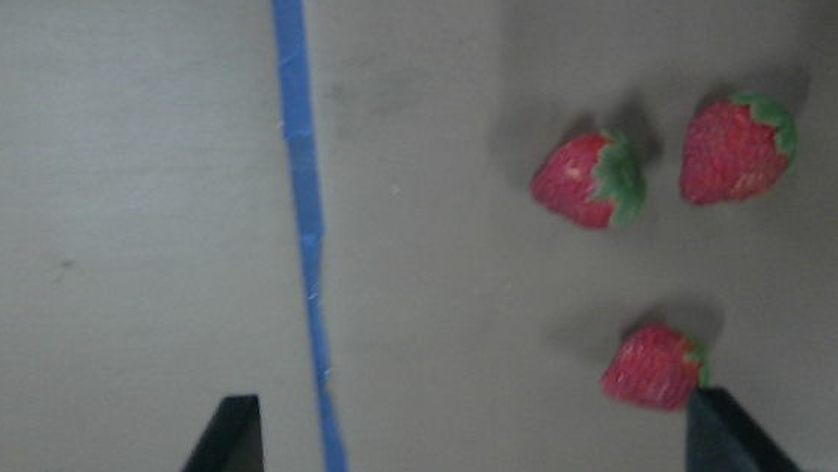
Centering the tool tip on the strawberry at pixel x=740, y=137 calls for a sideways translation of 8.4 centimetres to the right.
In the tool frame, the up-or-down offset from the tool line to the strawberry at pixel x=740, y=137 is 5.7 centimetres up.
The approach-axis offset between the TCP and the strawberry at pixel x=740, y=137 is 5.6 centimetres.
